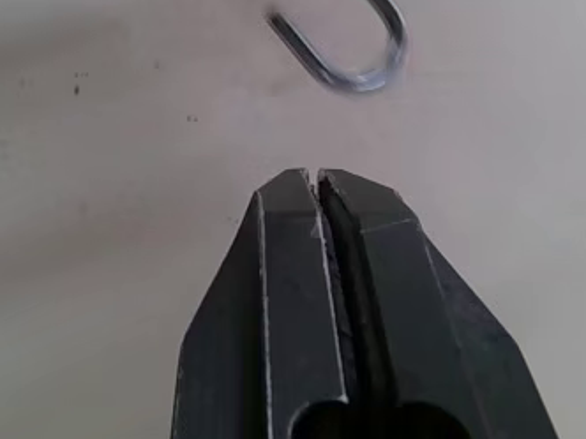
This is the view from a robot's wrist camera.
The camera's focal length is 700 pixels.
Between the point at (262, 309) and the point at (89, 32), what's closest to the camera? the point at (262, 309)
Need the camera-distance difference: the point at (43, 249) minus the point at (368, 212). roughly 5.4 centimeters
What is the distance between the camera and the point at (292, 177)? roughly 8.8 centimeters
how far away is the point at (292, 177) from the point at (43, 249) roughly 6.6 centimeters
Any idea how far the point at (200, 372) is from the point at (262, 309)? roughly 0.8 centimeters
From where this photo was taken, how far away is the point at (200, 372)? roughly 6.4 centimeters
